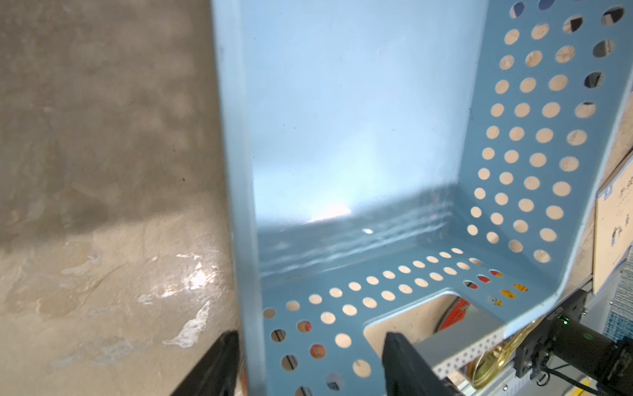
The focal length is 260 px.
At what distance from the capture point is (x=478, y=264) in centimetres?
19.6

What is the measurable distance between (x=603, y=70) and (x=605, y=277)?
1.989ft

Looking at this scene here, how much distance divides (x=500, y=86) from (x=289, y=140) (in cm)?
16.3

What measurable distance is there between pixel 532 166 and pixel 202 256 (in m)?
0.219

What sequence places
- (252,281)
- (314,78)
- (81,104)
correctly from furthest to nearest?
(314,78) → (81,104) → (252,281)

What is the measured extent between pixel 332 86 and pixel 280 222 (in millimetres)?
80

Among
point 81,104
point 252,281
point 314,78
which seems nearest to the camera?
point 252,281

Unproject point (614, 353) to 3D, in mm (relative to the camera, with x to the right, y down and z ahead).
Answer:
(444, 216, 376)

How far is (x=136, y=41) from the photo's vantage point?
0.107 meters

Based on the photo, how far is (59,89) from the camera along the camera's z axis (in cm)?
10.0

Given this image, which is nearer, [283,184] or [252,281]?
[252,281]

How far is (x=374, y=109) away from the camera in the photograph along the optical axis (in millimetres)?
165

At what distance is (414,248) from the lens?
0.211m

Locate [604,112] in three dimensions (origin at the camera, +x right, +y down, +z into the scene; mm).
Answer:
(164, -46, 145)

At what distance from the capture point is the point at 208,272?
144 millimetres

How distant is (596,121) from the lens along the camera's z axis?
0.487ft

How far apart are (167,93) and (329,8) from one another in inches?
3.57

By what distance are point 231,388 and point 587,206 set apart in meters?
0.214

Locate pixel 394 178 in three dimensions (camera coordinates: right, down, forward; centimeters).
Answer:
(5.7, -1.3, 18.8)

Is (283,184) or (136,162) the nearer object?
(136,162)

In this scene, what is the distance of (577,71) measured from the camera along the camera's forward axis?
0.152 metres

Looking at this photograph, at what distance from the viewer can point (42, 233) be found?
109mm

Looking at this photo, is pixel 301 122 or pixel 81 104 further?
pixel 301 122
